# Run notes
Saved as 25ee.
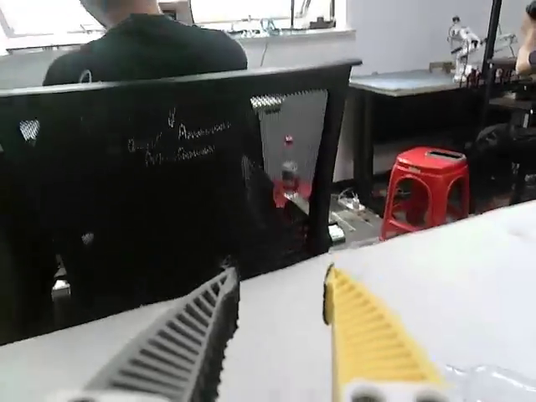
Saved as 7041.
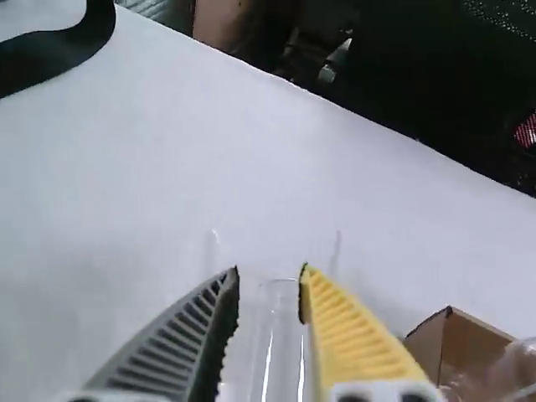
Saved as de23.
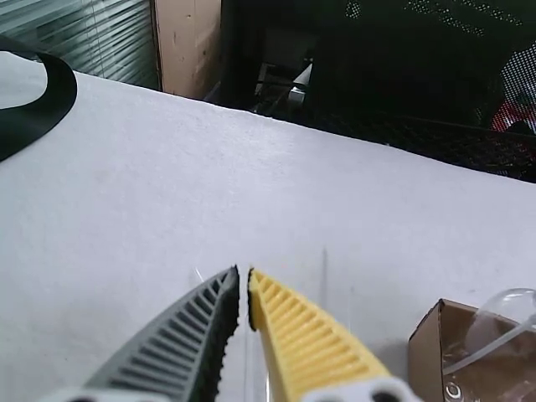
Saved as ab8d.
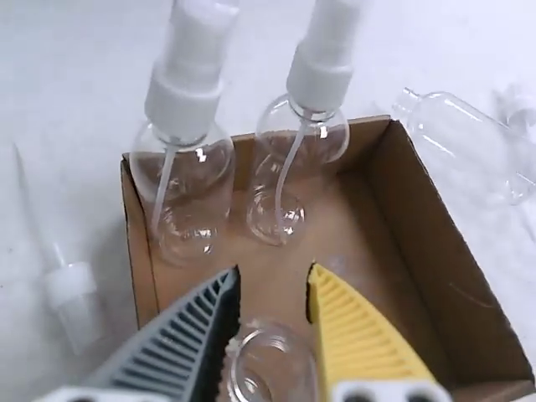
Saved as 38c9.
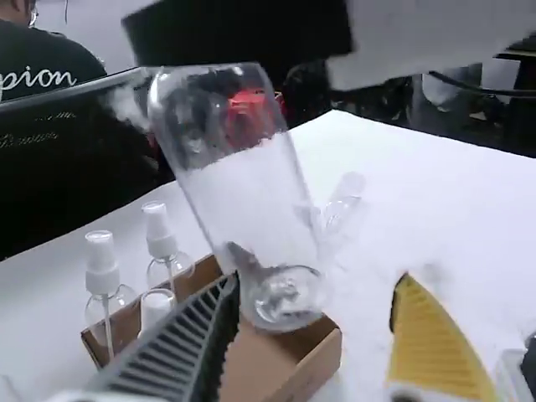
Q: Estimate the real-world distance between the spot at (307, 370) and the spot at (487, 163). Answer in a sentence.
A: Measured in 3D, the distance from the spot at (307, 370) to the spot at (487, 163) is 1.6 feet.
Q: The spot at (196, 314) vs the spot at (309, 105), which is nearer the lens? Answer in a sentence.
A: Between the spot at (196, 314) and the spot at (309, 105), the one that comes first in depth is the spot at (196, 314).
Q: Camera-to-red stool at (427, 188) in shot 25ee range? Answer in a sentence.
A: The estimated depth of the red stool at (427, 188) in shot 25ee from the camera is 5.2 feet.
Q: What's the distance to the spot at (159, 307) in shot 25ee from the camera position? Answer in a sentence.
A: Measured from the camera, the spot at (159, 307) in shot 25ee is 1.4 feet away.
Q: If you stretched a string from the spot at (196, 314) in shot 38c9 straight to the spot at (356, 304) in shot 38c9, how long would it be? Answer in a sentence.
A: The spot at (356, 304) in shot 38c9 lies at a distance from the spot at (196, 314) in shot 38c9 of about 1.0 feet.
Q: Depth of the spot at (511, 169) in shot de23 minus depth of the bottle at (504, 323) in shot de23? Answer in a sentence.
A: Along the optical axis, the spot at (511, 169) in shot de23 is offset behind the bottle at (504, 323) in shot de23 by 1.4 feet.
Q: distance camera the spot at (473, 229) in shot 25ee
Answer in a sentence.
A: Measured from the camera, the spot at (473, 229) in shot 25ee is 1.7 feet away.
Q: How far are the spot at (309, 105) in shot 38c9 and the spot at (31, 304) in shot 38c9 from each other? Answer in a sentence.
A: Between the spot at (309, 105) in shot 38c9 and the spot at (31, 304) in shot 38c9, the distance is 6.0 feet.
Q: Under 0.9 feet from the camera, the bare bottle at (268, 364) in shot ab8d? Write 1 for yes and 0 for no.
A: 1
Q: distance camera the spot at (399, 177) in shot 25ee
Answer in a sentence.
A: The spot at (399, 177) in shot 25ee sits 5.5 feet from the camera.
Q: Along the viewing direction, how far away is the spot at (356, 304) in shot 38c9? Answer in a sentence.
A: The z-distance from the camera to the spot at (356, 304) in shot 38c9 is 1.3 feet.
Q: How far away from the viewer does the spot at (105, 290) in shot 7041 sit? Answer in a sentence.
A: The spot at (105, 290) in shot 7041 is at a depth of 0.8 feet.
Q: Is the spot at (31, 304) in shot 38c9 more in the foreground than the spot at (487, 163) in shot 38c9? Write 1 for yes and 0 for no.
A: 1
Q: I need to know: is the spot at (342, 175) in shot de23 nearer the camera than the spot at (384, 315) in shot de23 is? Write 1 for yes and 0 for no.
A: 0
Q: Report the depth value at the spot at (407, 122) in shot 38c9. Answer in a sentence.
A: The camera sees the spot at (407, 122) in shot 38c9 at a depth of 6.3 feet.
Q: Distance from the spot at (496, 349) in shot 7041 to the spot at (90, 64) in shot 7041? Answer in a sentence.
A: The distance from the spot at (90, 64) in shot 7041 to the spot at (496, 349) in shot 7041 is 1.4 feet.
